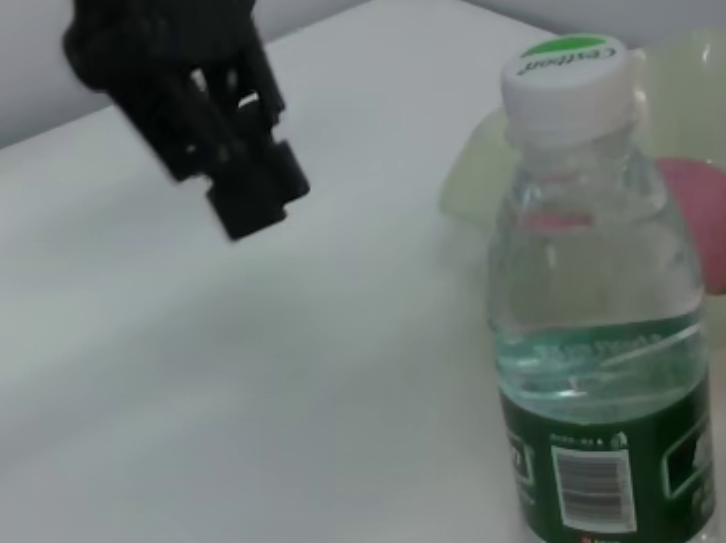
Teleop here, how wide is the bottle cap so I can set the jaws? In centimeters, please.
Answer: My estimate is 3.1cm.
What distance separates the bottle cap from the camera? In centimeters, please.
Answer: The camera is 29.5cm from the bottle cap.
